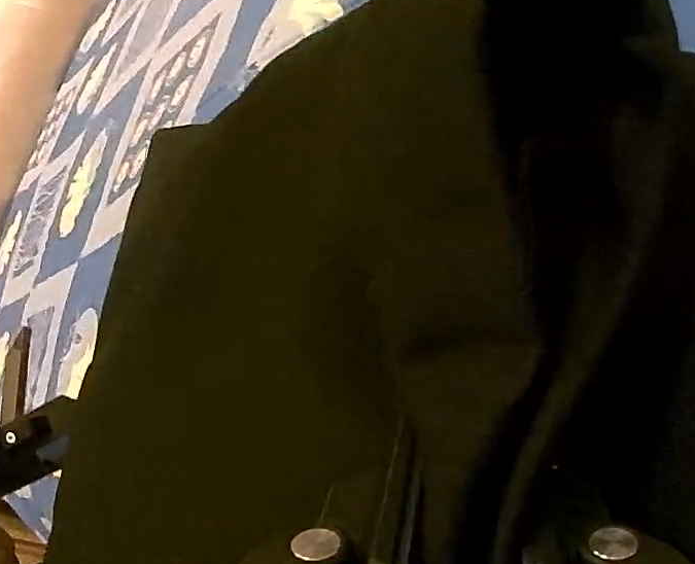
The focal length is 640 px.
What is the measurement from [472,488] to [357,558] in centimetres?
2.1

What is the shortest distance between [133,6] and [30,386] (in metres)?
0.66

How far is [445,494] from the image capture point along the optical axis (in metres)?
0.09

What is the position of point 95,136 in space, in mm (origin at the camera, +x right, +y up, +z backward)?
(-326, 179, -754)

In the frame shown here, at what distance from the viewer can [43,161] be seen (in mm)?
996

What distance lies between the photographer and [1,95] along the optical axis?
1119 millimetres

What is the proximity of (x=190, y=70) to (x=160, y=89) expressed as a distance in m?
0.07

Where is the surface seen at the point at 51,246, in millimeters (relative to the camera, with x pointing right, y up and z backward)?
(-357, 39, -706)

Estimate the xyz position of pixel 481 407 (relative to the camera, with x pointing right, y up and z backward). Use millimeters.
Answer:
(20, -20, -97)

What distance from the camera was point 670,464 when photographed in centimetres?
10.8

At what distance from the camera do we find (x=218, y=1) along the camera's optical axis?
22.06 inches

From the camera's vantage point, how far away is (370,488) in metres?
0.10

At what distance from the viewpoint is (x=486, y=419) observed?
9.5 centimetres

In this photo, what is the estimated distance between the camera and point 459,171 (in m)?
0.10

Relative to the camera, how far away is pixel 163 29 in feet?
2.27
